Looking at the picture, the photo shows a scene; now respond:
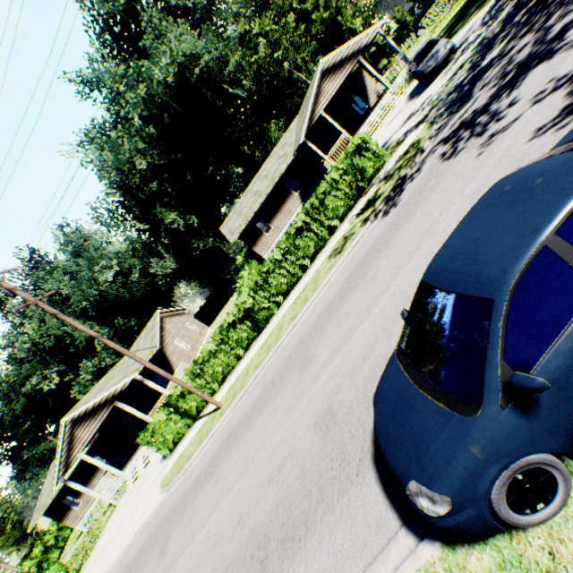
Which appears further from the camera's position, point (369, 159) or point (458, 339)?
point (369, 159)

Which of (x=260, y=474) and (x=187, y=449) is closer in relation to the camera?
(x=260, y=474)

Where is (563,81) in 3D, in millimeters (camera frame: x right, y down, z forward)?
(6079, -4508, 6285)

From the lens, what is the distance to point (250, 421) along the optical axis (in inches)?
387

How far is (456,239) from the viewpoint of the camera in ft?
11.3

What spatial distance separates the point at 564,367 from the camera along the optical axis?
90.2 inches

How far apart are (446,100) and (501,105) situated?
5.33 meters

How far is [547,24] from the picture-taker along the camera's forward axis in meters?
8.56

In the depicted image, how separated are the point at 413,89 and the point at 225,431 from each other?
24814mm

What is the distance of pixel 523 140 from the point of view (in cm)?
626

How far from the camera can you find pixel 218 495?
8.54m

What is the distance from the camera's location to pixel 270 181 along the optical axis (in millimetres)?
28266

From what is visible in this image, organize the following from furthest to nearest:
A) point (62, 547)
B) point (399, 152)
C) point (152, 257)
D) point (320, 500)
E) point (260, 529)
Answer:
point (152, 257), point (62, 547), point (399, 152), point (260, 529), point (320, 500)

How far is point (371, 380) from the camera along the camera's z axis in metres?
5.79

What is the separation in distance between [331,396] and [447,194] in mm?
6034

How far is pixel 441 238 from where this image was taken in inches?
262

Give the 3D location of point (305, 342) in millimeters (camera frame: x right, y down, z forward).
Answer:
(660, 1918, 9820)

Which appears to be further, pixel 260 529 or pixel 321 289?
pixel 321 289

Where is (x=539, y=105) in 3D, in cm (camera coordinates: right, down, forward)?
(575, -412, 651)

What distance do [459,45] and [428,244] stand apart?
57.5ft

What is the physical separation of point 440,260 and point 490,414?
1.75 meters

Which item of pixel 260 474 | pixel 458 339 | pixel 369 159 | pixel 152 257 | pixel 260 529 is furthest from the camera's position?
pixel 152 257

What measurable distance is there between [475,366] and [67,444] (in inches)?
1073
